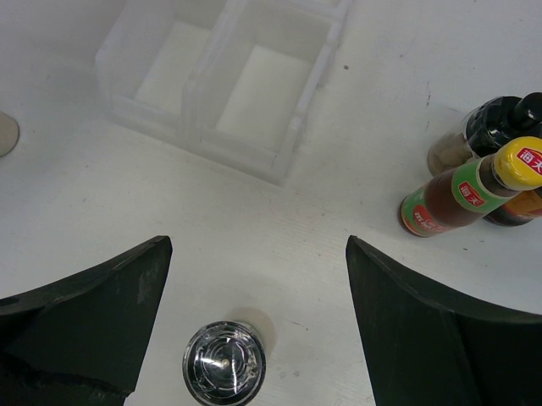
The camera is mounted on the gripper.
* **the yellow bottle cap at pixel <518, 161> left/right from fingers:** 15.8 centimetres right
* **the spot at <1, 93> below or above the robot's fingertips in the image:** above
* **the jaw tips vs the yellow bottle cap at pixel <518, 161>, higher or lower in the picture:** lower
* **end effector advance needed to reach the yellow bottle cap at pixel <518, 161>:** 7.0 centimetres
